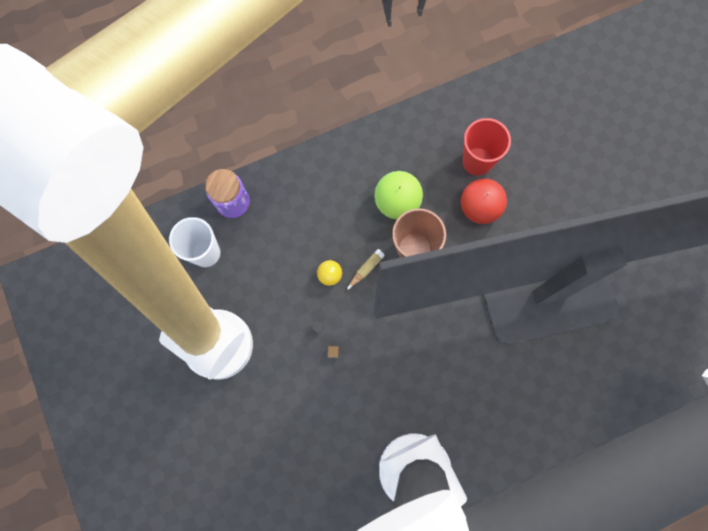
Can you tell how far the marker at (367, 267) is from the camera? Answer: 115.5cm or so.
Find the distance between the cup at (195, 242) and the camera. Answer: Estimated at 117.1cm.
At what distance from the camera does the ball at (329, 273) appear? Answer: Close to 112.8cm.
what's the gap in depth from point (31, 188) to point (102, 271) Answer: Something like 20.0cm.
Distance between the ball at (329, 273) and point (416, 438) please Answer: roughly 30.8cm
